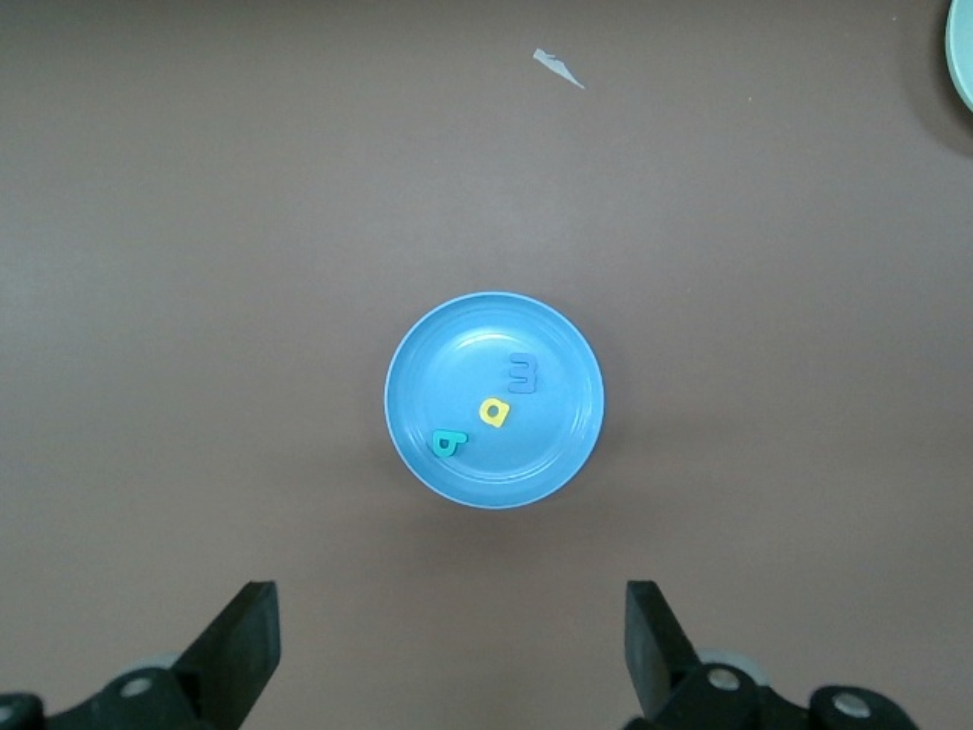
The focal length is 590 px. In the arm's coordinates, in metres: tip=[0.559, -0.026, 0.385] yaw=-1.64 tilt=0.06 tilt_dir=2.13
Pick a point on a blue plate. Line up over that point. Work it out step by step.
Blue plate: pixel (494, 391)
Where the gripper would land: (501, 387)
Gap right in the picture ≈ -0.006 m
Gap up in the picture ≈ -0.004 m
Picture right, in the arm's axes = (cos(yaw), sin(yaw)) = (cos(-1.64), sin(-1.64)) = (-0.069, -0.998)
Picture up, in the arm's axes = (-sin(yaw), cos(yaw)) = (0.998, -0.069)
Move = gap right · picture right + gap up · picture up = -0.006 · (-0.069, -0.998) + (-0.004) · (0.998, -0.069) = (-0.004, 0.006) m
Target = tip + move = (0.559, -0.026) + (-0.004, 0.006) = (0.555, -0.020) m
Length of the move = √((-0.004)² + 0.006²) = 0.007 m
Lined up already (within 0.02 m)? 0.007 < 0.02, so yes
